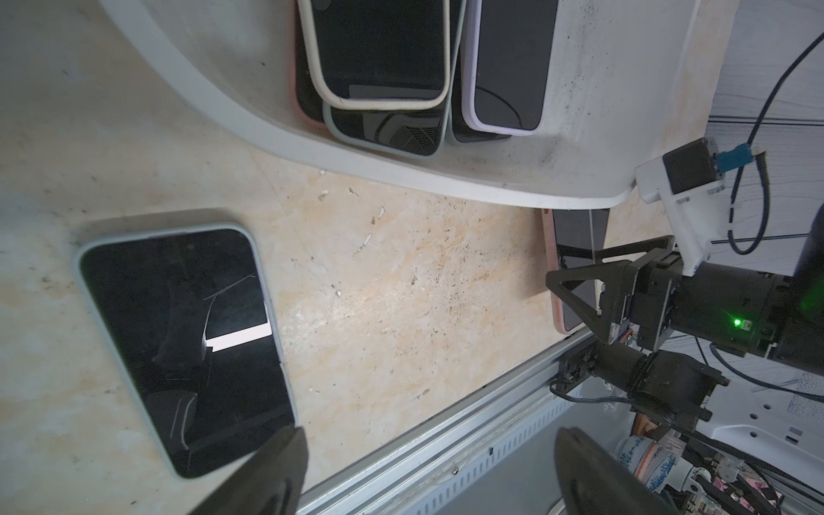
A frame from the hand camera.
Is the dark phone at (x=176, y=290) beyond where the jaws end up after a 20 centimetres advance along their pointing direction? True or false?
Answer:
false
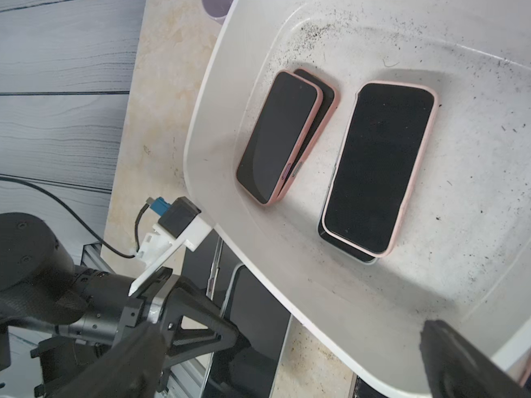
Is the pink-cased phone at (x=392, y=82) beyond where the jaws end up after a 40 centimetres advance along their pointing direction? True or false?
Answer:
false
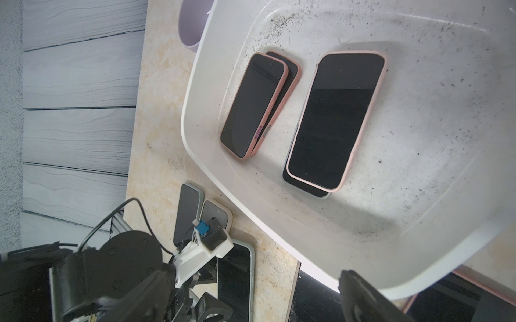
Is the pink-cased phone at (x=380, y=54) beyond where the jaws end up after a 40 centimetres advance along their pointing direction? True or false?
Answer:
false
